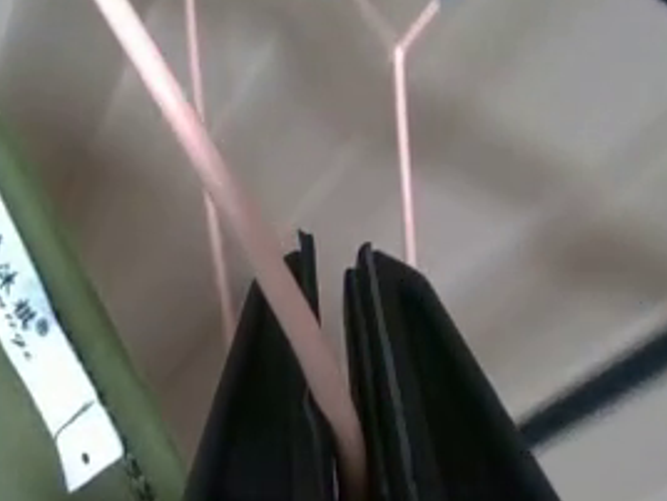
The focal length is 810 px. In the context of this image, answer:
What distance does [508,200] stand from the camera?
0.613 meters

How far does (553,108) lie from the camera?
55.1 cm

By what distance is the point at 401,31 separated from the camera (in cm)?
54.2

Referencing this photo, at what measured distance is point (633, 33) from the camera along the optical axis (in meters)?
0.506

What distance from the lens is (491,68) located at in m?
0.539

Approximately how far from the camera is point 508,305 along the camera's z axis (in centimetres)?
69.1

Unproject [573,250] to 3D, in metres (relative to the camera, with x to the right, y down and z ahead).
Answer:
(0.184, 0.001, 0.637)

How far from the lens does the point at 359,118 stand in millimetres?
598

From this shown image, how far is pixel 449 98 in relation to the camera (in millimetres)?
564

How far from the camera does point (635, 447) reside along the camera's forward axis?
800mm
